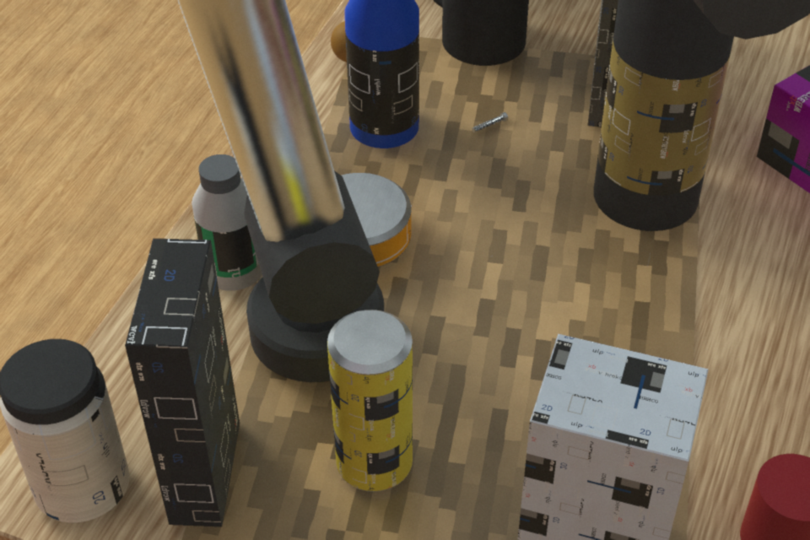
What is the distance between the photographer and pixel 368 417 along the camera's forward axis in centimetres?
83.0

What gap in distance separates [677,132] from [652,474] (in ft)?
1.15

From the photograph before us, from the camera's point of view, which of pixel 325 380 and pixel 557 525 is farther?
pixel 325 380

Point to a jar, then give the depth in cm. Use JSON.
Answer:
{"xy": [63, 429], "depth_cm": 80.6}

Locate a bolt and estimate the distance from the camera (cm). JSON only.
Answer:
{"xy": [490, 122], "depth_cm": 115.9}

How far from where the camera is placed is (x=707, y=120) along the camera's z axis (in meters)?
1.00

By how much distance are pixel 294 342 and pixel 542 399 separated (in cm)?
25.7

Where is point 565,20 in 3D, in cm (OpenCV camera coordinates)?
(15.7, -24.3, 127.7)

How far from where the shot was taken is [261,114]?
0.80 meters

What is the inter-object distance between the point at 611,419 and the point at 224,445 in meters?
0.28

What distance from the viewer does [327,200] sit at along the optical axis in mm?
870

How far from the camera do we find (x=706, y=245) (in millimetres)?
1061

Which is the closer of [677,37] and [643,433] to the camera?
[643,433]

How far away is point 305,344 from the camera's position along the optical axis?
94.1 centimetres

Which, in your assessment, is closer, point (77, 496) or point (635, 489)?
point (635, 489)

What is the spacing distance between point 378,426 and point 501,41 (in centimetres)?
49.4

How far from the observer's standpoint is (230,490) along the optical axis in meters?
0.90

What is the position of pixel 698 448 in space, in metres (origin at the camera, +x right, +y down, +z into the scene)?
(0.207, 0.126, 0.921)

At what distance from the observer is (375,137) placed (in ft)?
3.73
